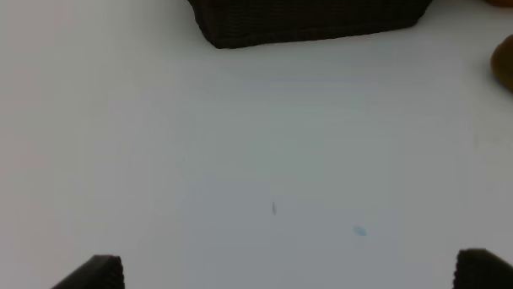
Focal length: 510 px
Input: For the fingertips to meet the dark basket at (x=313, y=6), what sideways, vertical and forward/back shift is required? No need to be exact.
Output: 4 centimeters right / 0 centimeters up / 42 centimeters forward
